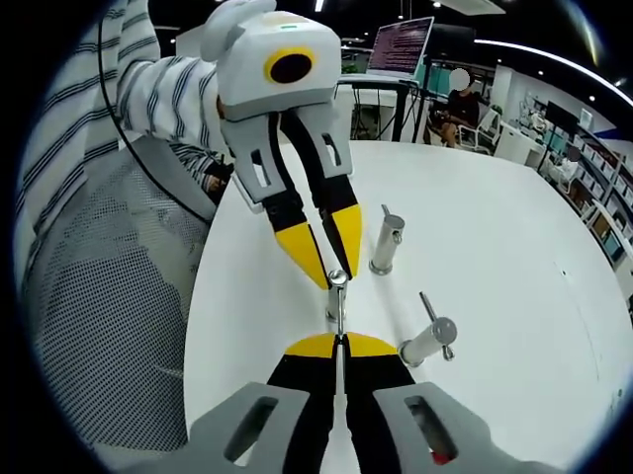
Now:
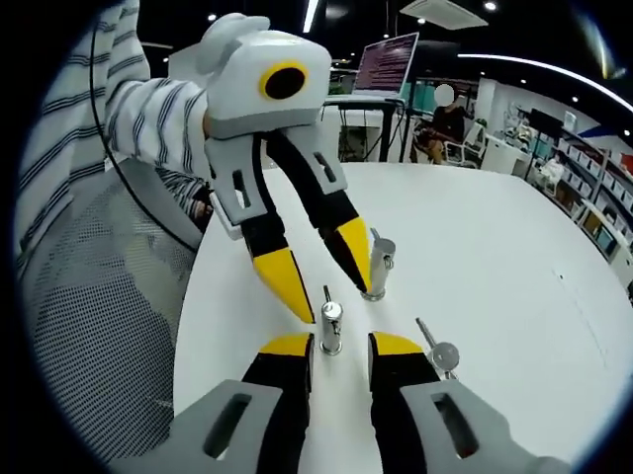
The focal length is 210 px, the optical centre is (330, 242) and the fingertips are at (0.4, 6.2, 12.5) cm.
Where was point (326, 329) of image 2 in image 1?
[332, 296]
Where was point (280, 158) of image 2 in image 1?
[292, 137]
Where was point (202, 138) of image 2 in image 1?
[217, 116]
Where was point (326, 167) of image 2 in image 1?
[334, 149]
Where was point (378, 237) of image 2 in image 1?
[388, 213]
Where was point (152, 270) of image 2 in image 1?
[164, 243]
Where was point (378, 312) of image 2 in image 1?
[384, 286]
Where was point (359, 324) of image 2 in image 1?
[365, 295]
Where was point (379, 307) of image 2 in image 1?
[385, 281]
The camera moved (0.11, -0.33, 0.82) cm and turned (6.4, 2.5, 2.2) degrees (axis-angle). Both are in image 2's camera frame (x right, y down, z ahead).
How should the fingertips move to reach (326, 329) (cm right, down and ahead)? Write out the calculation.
Match in image 1: (332, 296)
Lens distortion: small
Corrected for the turn = (332, 296) rotated by (-6.4, -2.5, -2.2) degrees = (325, 322)
Disparity in y = 322 - 329 = -7 px, too small to triangulate
Depth ≈ 13.4 cm
Right of the camera ≈ -0.2 cm
Down from the camera ≈ 5.9 cm
From the fingertips = (right, down, depth) - fingertips = (-0.2, 5.9, 13.4) - (0.4, 6.2, 12.5) = (-0.6, -0.3, 0.9) cm
Between the fingers? maybe
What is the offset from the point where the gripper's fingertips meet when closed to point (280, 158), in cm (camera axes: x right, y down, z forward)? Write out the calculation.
Match in image 1: (292, 137)
Lens distortion: small
Corrected for the turn = (292, 137) rotated by (-6.4, -2.5, -2.2) degrees = (281, 166)
Disparity in y = 166 - 158 = 8 px, too small to triangulate
Depth ≈ 14.3 cm
Right of the camera ≈ -3.7 cm
Down from the camera ≈ -6.2 cm
From the fingertips = (right, down, depth) - fingertips = (-3.7, -6.2, 14.3) - (0.4, 6.2, 12.5) = (-4.1, -12.4, 1.8) cm
Between the fingers? no
